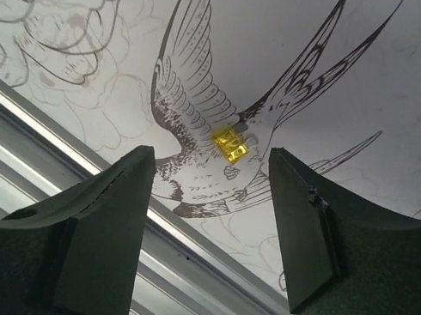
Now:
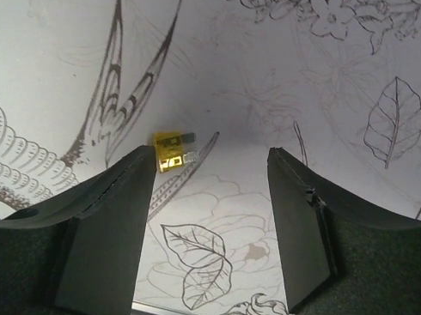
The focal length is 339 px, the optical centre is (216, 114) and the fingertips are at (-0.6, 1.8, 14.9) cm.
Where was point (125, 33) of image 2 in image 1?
[340, 20]
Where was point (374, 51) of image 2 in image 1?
out of view
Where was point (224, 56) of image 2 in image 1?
[417, 64]
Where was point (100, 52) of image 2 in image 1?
[312, 31]
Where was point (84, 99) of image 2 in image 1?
[281, 68]
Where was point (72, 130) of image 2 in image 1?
[260, 90]
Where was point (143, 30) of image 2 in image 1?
[357, 22]
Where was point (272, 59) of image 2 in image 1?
out of view
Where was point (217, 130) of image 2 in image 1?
[381, 129]
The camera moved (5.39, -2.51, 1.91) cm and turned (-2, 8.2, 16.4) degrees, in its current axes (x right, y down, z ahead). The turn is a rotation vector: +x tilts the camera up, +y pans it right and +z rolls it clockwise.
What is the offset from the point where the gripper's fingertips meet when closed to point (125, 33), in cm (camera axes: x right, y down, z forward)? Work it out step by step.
Same point in image 1: (340, 20)
Lens distortion: small
Without the rotation = (340, 20) rotated by (2, -8.2, -16.4) degrees = (257, -13)
Disparity in x = 257 - 125 = 132 px
Pixels from centre = 257 - 216 = 41 px
Depth = (focal length * move right - pixels from centre * move ahead) / disparity = (339 * 5.39 - 41 * 1.91) / 132 = (1827.21 - 78.31) / 132 = 1748.9 / 132 = 13.2 cm
Right of the camera = (x - centre x) * depth / focal length = (125 - 216) * 13.2 / 339 = -3.5 cm
Down from the camera = (y - centre y) * depth / focal length = (33 - 114) * 13.2 / 339 = -3.2 cm
Offset = (right, down, depth) - fingertips = (-3.5, -3.2, 13.2) - (-0.6, 1.8, 14.9) = (-2.9, -5.0, -1.7) cm
Would the fingertips close on that exact spot? no
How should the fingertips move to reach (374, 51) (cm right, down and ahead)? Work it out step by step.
Same point in image 1: out of view, so can't triangulate
Depth by eye: about 15.1 cm
Right of the camera = (x - centre x) * depth / focal length = (374 - 216) * 15.1 / 339 = 7.0 cm
Down from the camera = (y - centre y) * depth / focal length = (51 - 114) * 15.1 / 339 = -2.8 cm
Offset = (right, down, depth) - fingertips = (7.0, -2.8, 15.1) - (-0.6, 1.8, 14.9) = (7.6, -4.6, 0.2) cm
Would the fingertips close on that exact spot? no
